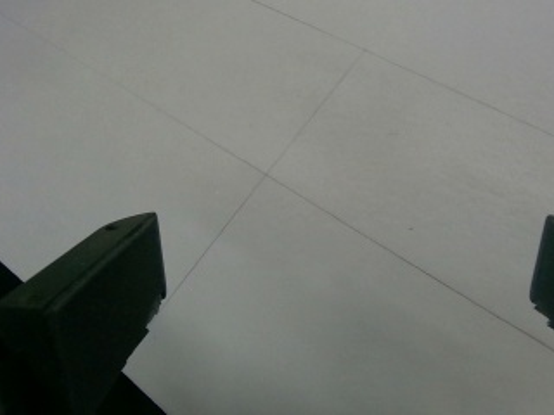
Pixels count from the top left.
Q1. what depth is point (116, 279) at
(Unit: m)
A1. Point (116, 279) sits 0.073 metres from the camera.

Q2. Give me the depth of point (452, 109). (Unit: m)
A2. The z-distance from the camera to point (452, 109) is 0.186 metres.

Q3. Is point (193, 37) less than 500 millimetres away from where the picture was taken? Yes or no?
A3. Yes.

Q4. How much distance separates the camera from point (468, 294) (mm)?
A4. Point (468, 294) is at a depth of 154 millimetres.

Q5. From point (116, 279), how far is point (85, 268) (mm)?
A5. The Euclidean distance from point (116, 279) to point (85, 268) measures 7 millimetres.

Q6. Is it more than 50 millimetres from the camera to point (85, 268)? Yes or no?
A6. Yes.

